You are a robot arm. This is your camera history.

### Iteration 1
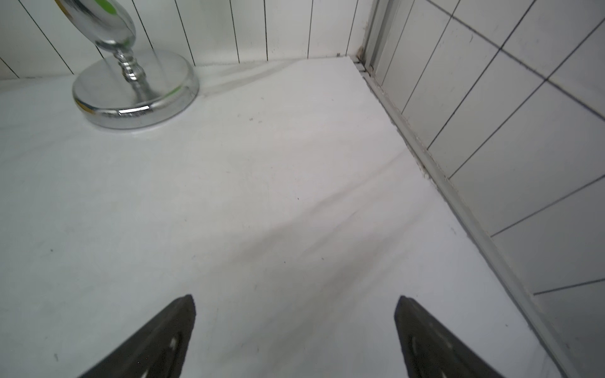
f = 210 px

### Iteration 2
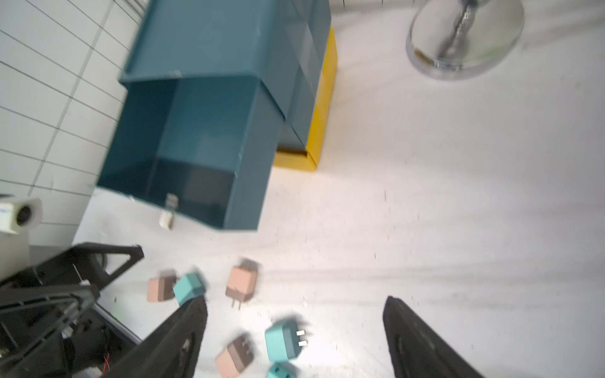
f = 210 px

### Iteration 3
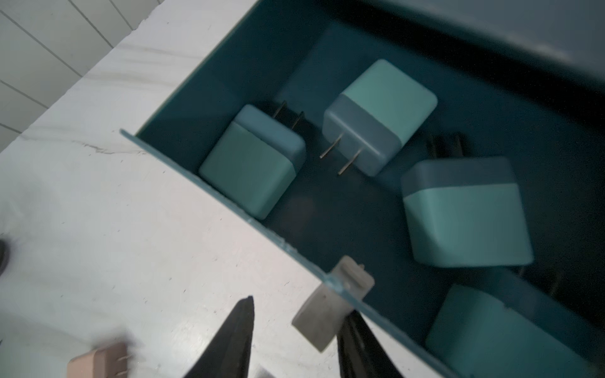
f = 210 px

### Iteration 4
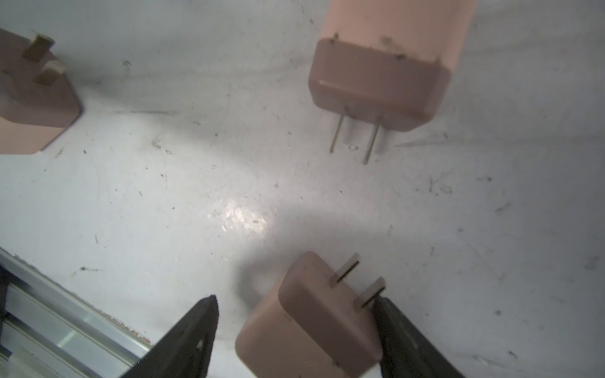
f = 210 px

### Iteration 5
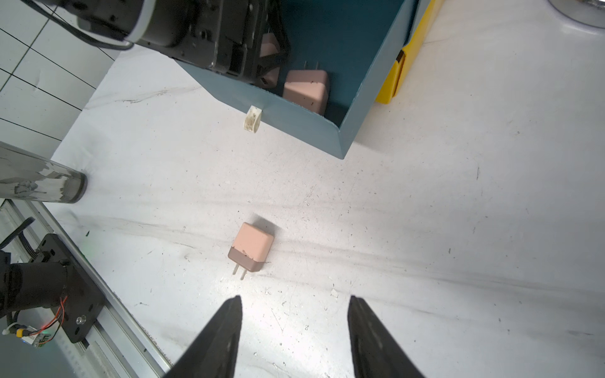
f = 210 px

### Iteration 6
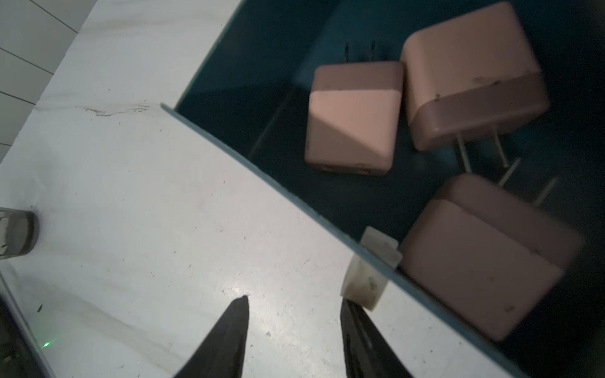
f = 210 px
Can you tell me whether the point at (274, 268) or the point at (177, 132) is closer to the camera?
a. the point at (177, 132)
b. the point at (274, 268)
b. the point at (274, 268)
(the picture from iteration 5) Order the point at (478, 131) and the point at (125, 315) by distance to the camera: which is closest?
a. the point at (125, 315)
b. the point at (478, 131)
b. the point at (478, 131)
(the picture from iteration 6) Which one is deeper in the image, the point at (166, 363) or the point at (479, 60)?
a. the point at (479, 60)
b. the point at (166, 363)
b. the point at (166, 363)
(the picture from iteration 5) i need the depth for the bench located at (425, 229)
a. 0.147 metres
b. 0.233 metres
b. 0.233 metres
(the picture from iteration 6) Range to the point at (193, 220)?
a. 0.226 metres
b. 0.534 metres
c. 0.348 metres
a. 0.226 metres
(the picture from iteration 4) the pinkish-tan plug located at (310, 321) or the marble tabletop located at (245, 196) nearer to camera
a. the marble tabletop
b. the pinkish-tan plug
b. the pinkish-tan plug
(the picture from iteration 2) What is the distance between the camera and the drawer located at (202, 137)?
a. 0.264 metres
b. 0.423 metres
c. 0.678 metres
a. 0.264 metres
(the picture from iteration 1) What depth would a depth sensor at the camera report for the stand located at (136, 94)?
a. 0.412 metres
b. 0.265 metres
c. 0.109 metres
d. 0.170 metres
b. 0.265 metres
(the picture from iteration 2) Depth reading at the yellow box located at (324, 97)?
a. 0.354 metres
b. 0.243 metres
a. 0.354 metres
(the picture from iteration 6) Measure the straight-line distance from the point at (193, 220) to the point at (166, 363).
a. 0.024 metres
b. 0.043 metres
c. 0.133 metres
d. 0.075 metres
c. 0.133 metres
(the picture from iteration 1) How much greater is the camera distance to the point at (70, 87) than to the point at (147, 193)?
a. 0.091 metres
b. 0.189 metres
a. 0.091 metres
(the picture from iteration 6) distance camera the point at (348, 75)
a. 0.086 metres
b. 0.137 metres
b. 0.137 metres
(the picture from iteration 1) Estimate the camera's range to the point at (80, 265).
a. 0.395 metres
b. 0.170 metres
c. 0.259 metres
b. 0.170 metres
